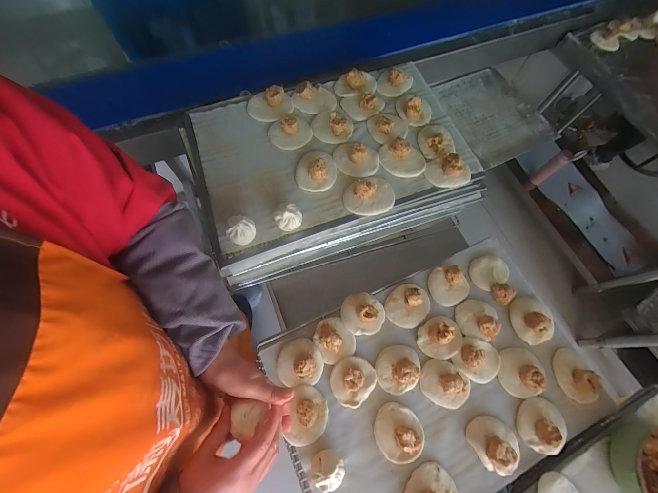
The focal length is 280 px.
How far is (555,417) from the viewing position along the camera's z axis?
51.7cm

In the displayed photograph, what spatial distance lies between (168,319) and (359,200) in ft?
1.297

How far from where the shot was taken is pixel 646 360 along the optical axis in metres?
1.128

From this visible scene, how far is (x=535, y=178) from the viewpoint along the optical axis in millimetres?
1434

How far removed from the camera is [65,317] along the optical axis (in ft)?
0.618

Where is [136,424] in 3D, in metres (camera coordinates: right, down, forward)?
(-0.164, 0.151, 0.235)

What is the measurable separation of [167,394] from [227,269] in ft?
0.933

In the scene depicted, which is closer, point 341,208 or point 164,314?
point 164,314

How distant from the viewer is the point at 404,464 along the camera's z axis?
48.3 cm

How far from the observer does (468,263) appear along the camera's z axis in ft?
2.092

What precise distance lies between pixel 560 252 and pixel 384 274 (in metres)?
1.342

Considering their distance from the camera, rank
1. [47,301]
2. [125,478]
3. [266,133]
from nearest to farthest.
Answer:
[47,301] → [125,478] → [266,133]

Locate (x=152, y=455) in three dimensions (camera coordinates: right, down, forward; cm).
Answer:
(-16.7, 19.8, 26.3)

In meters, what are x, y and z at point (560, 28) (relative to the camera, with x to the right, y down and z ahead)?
(0.805, -0.759, 0.962)

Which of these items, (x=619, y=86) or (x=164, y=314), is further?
(x=619, y=86)

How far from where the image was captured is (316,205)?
1.889 ft

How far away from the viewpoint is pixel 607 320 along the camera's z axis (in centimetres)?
125.1

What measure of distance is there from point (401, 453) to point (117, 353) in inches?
18.88

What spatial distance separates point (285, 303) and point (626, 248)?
165.2 centimetres

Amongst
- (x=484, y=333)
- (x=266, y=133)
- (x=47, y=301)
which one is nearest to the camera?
(x=47, y=301)

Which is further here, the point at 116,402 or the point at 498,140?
the point at 498,140

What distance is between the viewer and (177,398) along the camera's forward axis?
0.948 ft

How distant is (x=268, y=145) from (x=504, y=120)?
0.862 m
